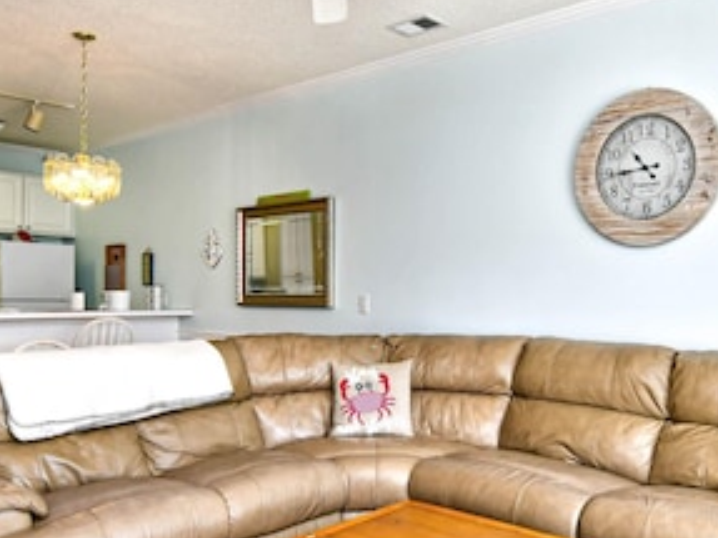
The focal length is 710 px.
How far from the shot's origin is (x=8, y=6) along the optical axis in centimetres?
378

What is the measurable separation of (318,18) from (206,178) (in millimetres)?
3712

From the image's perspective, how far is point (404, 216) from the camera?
14.8 feet

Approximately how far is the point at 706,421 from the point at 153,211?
5165mm

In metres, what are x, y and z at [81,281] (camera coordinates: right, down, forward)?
(-2.79, 0.13, 7.62)

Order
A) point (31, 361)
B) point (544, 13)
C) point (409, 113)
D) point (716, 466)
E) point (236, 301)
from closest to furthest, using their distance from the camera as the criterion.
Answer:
point (716, 466) → point (31, 361) → point (544, 13) → point (409, 113) → point (236, 301)

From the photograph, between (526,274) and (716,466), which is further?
(526,274)

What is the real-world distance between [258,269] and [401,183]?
1.51m

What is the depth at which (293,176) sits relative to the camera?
5.24 meters

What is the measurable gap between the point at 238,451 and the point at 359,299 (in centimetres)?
156

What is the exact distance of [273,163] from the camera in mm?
5401

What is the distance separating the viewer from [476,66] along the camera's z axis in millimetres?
4115

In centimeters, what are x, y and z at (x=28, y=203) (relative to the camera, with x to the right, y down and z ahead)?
(-313, -62, 724)

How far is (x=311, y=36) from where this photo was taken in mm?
4173

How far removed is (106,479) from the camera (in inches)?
120

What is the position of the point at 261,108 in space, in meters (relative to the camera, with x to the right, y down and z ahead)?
(-0.71, -1.21, 5.52)

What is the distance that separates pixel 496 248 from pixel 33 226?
511cm

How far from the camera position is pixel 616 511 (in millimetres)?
2413

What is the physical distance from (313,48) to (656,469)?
307 centimetres

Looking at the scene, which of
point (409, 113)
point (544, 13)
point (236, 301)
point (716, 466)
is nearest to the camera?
point (716, 466)

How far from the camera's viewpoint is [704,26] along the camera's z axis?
3.15 meters

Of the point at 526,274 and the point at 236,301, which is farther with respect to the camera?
the point at 236,301
